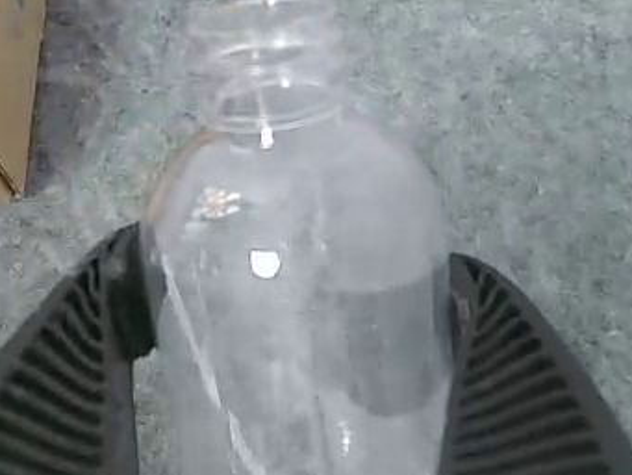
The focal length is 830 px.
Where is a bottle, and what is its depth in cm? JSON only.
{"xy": [295, 232], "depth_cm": 12.6}
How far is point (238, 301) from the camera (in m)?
0.126
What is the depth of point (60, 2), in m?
0.266
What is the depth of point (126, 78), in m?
0.257
